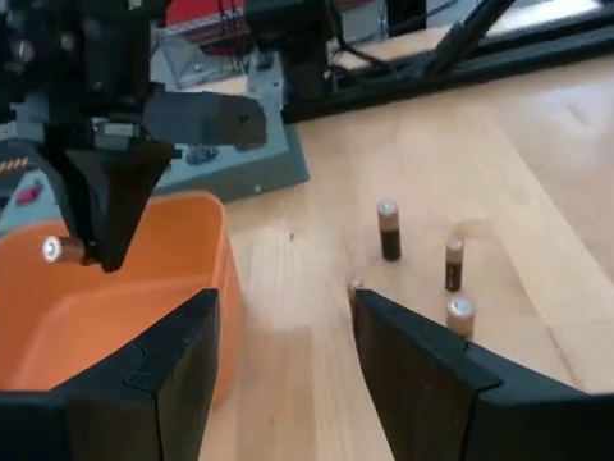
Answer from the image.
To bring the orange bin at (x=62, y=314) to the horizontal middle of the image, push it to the right.
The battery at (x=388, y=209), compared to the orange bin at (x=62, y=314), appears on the right side in the image.
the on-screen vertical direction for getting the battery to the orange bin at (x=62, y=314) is down
